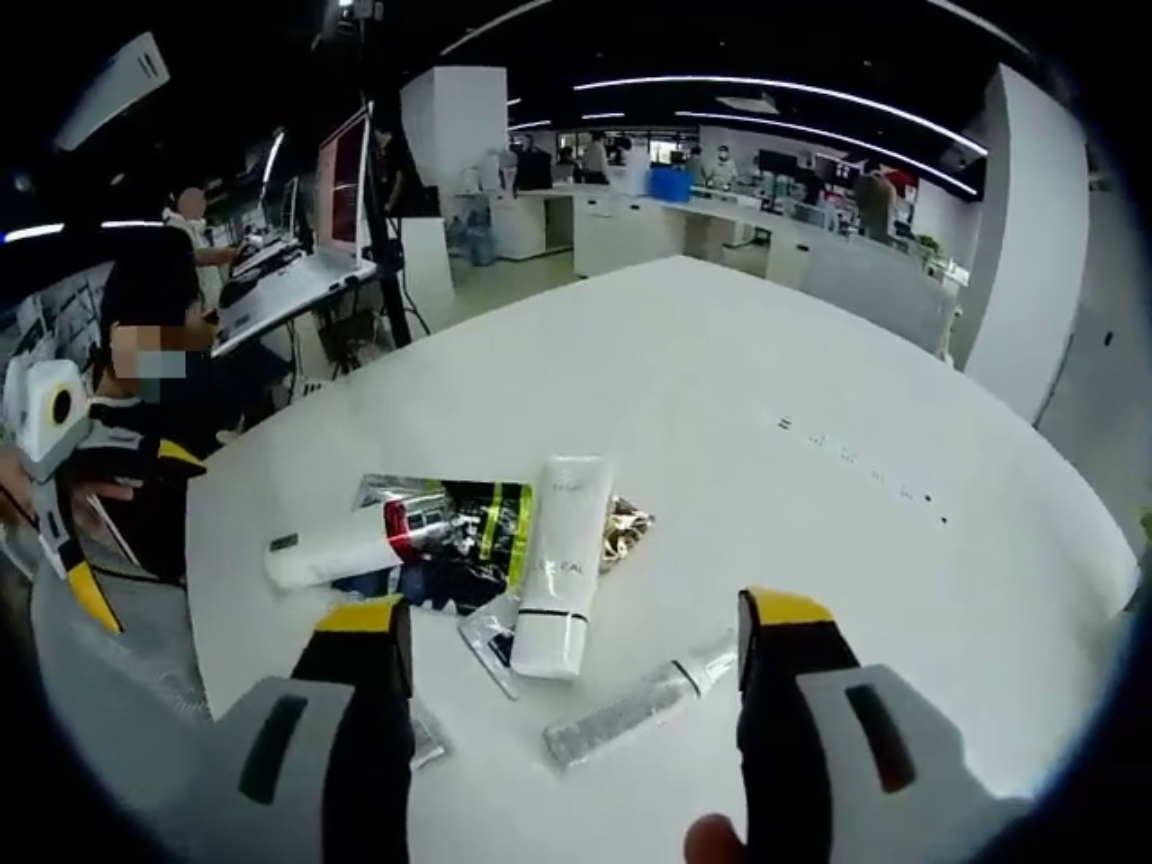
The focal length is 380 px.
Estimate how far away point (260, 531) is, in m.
0.26
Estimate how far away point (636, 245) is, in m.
2.40
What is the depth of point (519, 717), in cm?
17.1
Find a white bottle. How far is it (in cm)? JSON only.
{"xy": [573, 490], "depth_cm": 28.6}
